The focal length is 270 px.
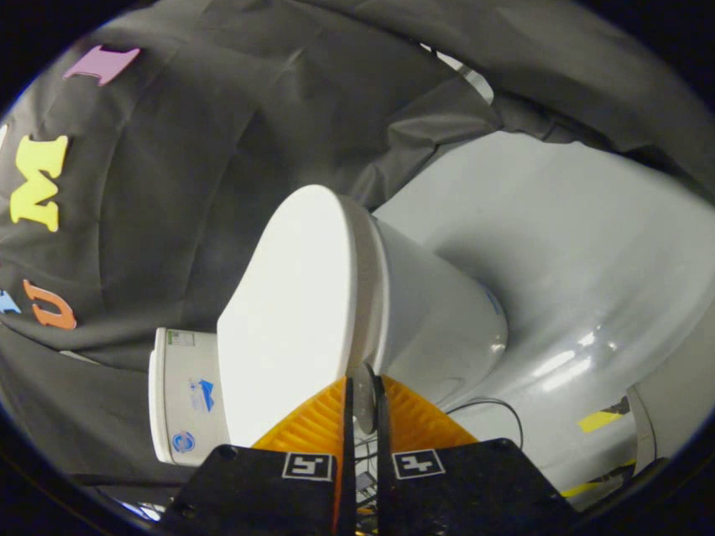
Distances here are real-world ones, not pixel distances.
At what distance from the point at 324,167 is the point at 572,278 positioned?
83.9 cm

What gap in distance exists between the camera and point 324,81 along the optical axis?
0.61m

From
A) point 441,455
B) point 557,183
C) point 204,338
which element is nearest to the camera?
point 441,455

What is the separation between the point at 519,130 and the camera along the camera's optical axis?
514 mm

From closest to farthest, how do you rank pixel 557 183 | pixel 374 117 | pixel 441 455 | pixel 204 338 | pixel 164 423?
1. pixel 441 455
2. pixel 164 423
3. pixel 557 183
4. pixel 204 338
5. pixel 374 117

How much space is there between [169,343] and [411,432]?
609 mm

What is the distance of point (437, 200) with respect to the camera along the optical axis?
700 mm

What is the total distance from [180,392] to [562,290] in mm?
740

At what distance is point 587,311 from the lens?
1.005 ft

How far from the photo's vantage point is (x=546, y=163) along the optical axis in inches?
17.92

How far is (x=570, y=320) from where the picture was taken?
32.9 cm

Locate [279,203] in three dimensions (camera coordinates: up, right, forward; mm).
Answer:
(272, -288, 937)

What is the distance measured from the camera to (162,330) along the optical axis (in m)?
0.50

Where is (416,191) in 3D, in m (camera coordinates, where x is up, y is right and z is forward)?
(0.272, 0.182, 0.794)

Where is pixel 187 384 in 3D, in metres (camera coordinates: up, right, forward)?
(-0.269, -0.347, 0.417)

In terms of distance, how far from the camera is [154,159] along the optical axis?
1.999 ft

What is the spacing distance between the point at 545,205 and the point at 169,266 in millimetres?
1242

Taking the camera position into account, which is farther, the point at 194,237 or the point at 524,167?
the point at 194,237

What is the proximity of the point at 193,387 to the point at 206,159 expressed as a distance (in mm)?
752

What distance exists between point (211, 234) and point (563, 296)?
3.505 ft

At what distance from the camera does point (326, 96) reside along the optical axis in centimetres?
66.2

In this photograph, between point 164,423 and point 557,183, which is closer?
point 164,423

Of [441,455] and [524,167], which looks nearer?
[441,455]
